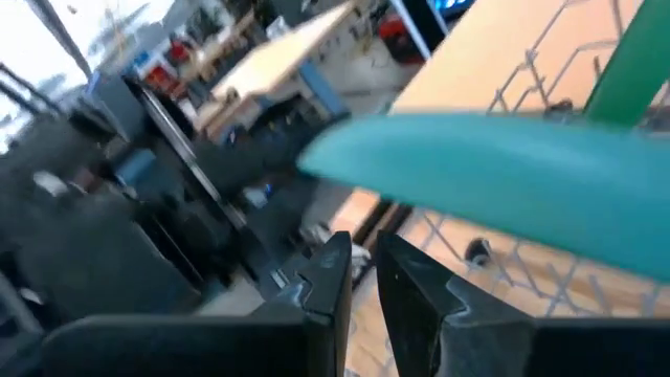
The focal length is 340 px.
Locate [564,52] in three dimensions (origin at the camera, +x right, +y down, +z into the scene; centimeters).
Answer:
(44.0, -24.9, 64.0)

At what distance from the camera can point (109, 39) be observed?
4395 millimetres

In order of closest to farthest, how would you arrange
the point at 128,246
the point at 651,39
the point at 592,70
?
the point at 128,246 < the point at 651,39 < the point at 592,70

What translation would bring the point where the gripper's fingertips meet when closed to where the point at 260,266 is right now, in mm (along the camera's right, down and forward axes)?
(-48, 23, 63)

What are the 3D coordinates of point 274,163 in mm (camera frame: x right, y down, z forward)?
(-29, -10, 170)

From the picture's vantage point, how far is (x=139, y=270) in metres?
0.152

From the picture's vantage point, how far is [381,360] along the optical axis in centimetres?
46.9

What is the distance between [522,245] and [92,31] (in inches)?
215.46

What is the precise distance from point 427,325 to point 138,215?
0.145 meters

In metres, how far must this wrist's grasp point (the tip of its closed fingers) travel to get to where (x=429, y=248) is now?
0.465

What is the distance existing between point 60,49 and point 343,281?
5368 mm

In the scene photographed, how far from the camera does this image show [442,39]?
1787mm

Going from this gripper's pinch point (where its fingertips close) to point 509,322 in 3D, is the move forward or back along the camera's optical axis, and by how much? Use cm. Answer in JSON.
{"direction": "back", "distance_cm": 6.8}

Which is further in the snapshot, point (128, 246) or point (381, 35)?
point (381, 35)

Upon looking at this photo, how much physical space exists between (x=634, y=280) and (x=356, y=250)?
0.382 meters

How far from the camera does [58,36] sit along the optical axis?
395.2cm

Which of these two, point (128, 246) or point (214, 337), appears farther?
point (128, 246)

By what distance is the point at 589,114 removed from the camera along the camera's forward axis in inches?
11.63

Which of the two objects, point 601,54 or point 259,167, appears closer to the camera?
point 259,167

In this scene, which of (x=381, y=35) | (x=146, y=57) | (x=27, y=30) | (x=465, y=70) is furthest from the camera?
(x=146, y=57)

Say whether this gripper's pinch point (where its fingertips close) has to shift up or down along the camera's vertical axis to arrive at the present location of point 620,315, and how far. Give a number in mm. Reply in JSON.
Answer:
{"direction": "down", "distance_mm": 113}

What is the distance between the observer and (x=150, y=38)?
4594mm

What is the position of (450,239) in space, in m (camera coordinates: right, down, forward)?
(0.183, 0.086, 0.528)

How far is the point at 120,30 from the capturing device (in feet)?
14.518

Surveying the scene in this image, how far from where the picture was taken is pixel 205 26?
15.923 ft

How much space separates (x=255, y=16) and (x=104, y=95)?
5.280 metres

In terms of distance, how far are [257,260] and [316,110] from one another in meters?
2.352
